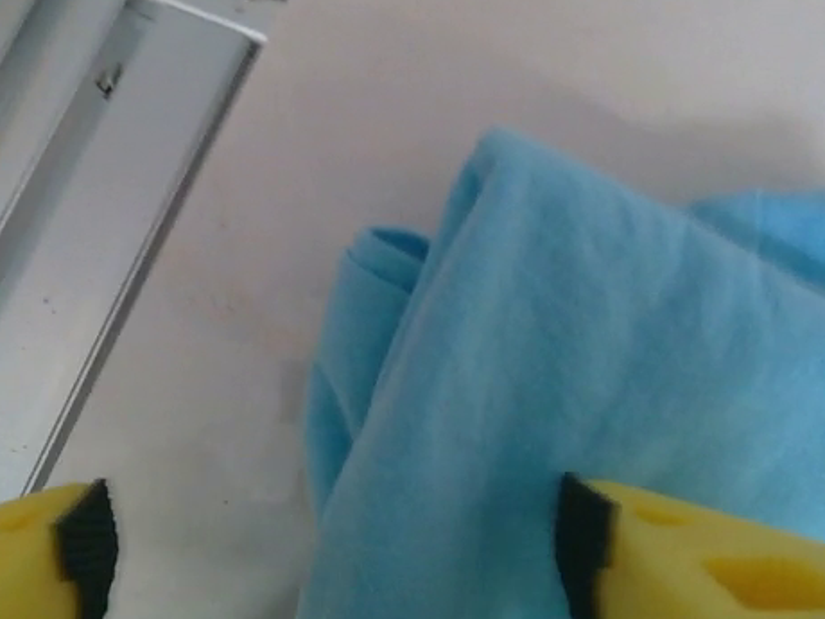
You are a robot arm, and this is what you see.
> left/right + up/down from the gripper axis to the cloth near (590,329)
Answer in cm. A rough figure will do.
right: 3 / up: 2
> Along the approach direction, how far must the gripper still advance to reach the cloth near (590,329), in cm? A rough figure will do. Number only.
1
